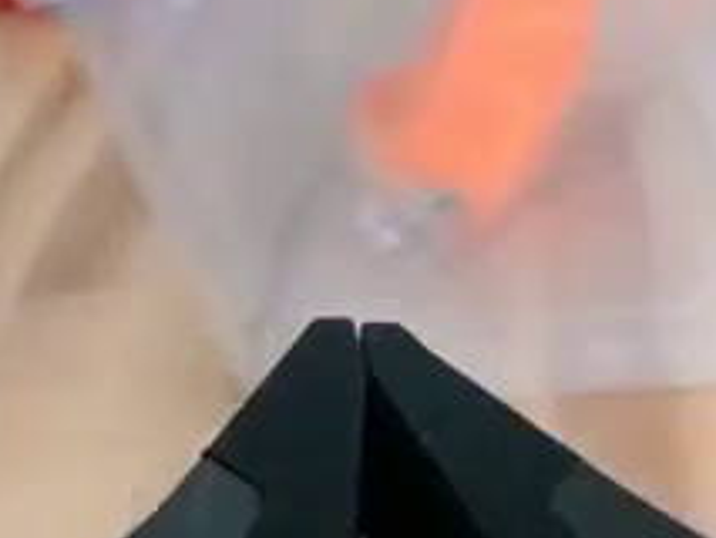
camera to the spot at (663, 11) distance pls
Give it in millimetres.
208

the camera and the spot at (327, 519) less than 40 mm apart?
nope

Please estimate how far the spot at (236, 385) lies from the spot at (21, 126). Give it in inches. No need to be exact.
8

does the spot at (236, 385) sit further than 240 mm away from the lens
yep

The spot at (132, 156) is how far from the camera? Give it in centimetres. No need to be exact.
24

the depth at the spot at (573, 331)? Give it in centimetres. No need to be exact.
27

